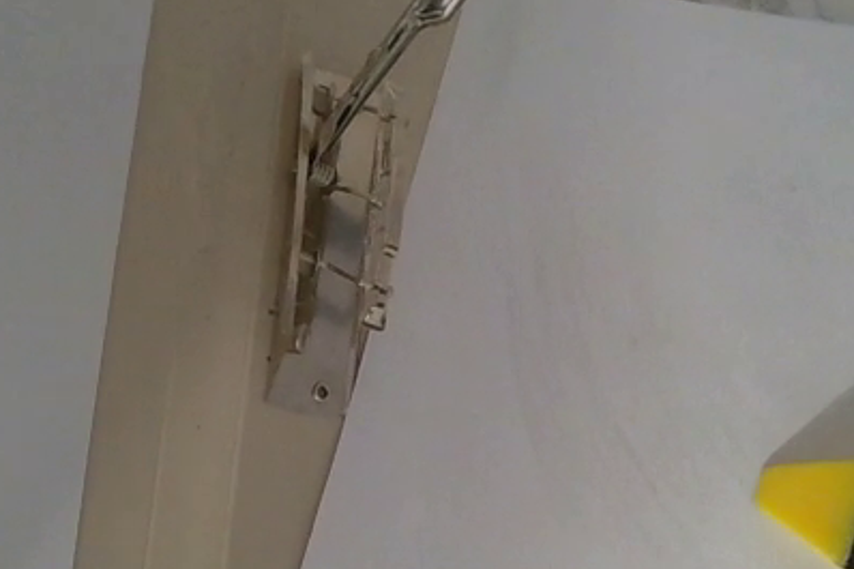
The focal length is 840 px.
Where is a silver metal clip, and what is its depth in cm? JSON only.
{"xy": [346, 213], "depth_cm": 24.8}
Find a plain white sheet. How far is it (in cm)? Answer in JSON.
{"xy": [698, 226], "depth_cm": 36.4}
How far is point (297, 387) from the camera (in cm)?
24.2
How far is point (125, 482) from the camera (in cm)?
21.4
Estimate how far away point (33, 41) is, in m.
0.199
